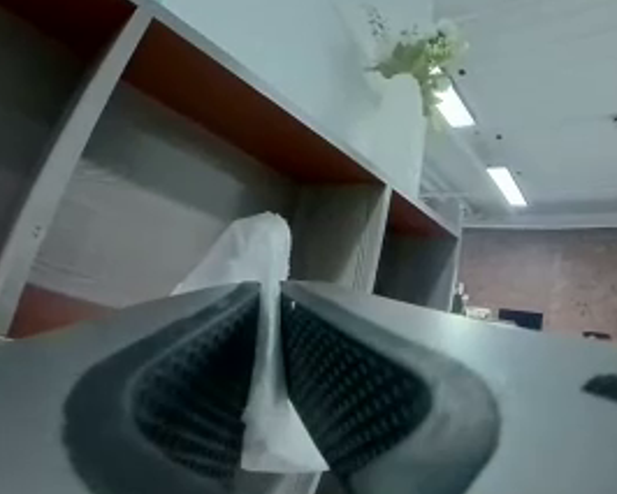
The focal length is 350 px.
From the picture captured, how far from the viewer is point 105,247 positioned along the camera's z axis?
0.286 meters

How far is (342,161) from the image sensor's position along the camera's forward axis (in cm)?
33.7

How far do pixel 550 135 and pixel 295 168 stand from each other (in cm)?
340.3

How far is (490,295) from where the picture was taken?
193.42 inches

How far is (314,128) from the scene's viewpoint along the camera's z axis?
0.279m

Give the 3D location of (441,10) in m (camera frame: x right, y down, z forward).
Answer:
(0.849, -1.330, 1.701)

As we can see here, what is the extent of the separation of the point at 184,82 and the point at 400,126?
328mm

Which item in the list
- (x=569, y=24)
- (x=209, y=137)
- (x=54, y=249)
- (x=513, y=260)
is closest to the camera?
(x=54, y=249)

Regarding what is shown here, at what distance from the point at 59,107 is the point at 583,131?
3638mm

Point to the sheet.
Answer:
(249, 260)

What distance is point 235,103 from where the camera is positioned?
0.259 m

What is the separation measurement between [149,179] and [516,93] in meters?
2.898

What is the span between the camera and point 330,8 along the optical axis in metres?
0.462

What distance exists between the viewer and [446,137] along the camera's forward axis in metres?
3.257

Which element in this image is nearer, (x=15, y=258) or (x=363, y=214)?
(x=15, y=258)

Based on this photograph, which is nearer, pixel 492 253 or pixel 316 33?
pixel 316 33

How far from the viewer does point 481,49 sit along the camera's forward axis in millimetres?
1972

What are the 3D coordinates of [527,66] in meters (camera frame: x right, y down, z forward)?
(1.557, -1.113, 2.010)
